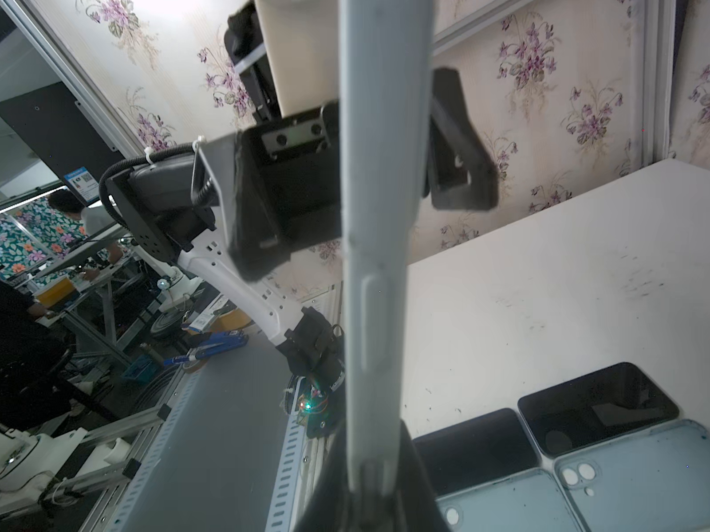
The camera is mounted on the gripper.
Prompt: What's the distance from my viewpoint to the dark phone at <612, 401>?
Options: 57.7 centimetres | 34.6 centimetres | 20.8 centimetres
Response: 34.6 centimetres

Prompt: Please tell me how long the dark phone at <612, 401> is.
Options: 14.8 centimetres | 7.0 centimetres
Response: 14.8 centimetres

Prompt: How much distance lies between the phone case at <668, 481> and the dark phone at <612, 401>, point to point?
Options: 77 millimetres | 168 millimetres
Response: 77 millimetres

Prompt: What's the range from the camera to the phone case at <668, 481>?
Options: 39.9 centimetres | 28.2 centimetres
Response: 28.2 centimetres

